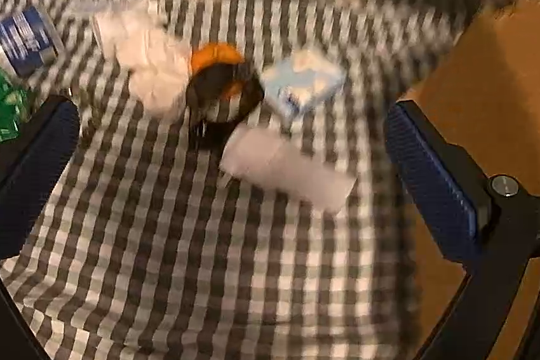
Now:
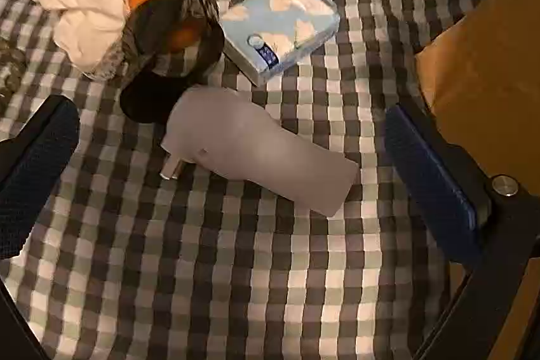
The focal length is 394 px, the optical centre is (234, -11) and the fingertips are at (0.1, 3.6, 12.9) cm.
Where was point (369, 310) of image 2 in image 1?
[365, 282]
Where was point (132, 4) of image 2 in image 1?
[194, 67]
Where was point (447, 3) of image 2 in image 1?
[429, 62]
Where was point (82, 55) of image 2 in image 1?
[155, 103]
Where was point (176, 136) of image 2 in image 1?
[228, 161]
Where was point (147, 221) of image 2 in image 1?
[206, 220]
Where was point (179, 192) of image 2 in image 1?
[229, 200]
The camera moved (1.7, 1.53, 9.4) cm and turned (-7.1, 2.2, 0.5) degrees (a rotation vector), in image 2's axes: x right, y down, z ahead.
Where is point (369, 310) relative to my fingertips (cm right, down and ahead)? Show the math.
Match in image 1: (365, 282)
Lens distortion: large, but it mostly cancels out here
With the camera's turn undone = (365, 282) rotated by (7.1, -2.2, -0.5) degrees = (341, 209)
Disparity in y = 209 − 310 = -101 px
Pixels from centre = 209 − (-11) = 220 px
Depth = (focal length × move down − pixels from centre × move ahead) / disparity = (394 × 1.53 − 220 × 9.4) / (-101) = (602.82 − 2068) / (-101) = -1465.18 / (-101) = 14.5 cm
Right of the camera ≈ 7.1 cm
Down from the camera ≈ 16.8 cm
Offset = (right, down, depth) − fingertips = (7.1, 16.8, 14.5) − (0.1, 3.6, 12.9) = (7.0, 13.2, 1.6) cm
Would the fingertips close on that exact spot? no
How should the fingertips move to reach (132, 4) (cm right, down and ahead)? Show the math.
Match in image 1: (194, 67)
Lens distortion: small
With the camera's turn undone = (194, 67) rotated by (7.1, -2.2, -0.5) degrees = (180, 18)
Disparity in x = 180 − 132 = 48 px
Pixels from centre = 180 − 234 = -54 px
Depth = (focal length × move right − pixels from centre × move ahead) / disparity = (394 × 1.7 − (-54) × 9.4) / 48 = (669.8 − (-507.6)) / 48 = 1177.4 / 48 = 24.5 cm
Right of the camera = (x − centre x) × depth / focal length = (132 − 234) × 24.5 / 394 = -6.3 cm
Down from the camera = (y − centre y) × depth / focal length = (4 − (-11)) × 24.5 / 394 = 0.9 cm
Offset = (right, down, depth) − fingertips = (-6.3, 0.9, 24.5) − (0.1, 3.6, 12.9) = (-6.4, -2.7, 11.6) cm
Would the fingertips close on that exact spot? no
